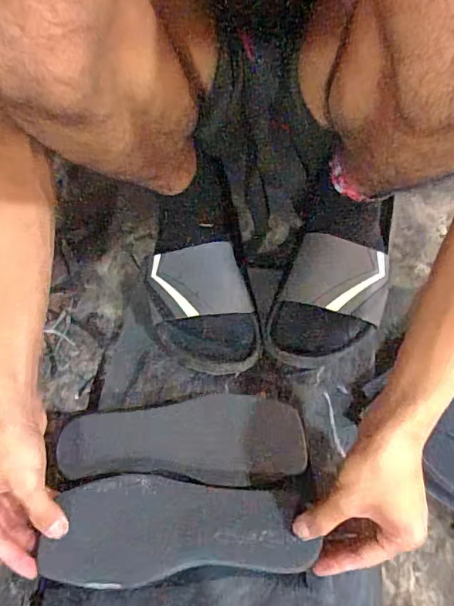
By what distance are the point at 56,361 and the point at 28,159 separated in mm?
236

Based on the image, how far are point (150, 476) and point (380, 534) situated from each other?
0.663 feet

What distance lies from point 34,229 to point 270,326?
10.05 inches

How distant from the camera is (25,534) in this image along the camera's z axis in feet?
1.385

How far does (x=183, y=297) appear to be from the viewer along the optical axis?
51.4 cm

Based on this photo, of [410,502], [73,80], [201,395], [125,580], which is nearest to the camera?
[73,80]

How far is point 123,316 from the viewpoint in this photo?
56.9cm

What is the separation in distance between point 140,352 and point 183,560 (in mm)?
214

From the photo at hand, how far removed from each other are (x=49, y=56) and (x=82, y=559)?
1.235ft

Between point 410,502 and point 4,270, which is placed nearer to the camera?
point 410,502

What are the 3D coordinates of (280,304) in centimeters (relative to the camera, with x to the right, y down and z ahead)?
(5.9, 0.2, 53.2)

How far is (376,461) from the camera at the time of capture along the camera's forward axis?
358mm

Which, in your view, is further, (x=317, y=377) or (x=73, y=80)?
(x=317, y=377)

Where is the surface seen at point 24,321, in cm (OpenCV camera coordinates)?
(-17.2, 1.6, 41.2)

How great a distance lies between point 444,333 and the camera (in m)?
0.352

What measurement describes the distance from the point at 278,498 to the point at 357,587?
0.099m

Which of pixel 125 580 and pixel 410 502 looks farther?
pixel 125 580

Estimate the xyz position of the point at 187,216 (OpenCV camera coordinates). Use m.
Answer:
(-0.050, -0.109, 0.613)

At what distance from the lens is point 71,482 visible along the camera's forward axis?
1.454 feet

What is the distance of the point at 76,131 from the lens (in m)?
0.260

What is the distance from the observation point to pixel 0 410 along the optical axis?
0.385 m

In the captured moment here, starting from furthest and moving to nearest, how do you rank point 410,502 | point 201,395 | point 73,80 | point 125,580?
point 201,395 → point 125,580 → point 410,502 → point 73,80

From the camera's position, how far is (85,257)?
1.969ft
